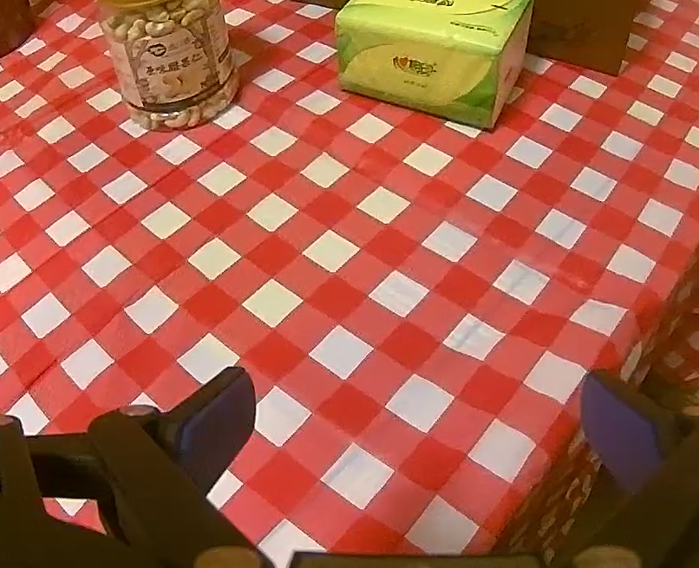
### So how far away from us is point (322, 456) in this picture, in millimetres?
Roughly 335 millimetres

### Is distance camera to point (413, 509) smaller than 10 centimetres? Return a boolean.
False

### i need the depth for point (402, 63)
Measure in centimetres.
Roughly 46.8 centimetres

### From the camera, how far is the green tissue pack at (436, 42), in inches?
Roughly 17.3 inches

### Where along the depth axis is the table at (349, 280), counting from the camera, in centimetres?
Roughly 41.0 centimetres

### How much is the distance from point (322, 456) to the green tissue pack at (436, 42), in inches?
Roughly 11.6 inches

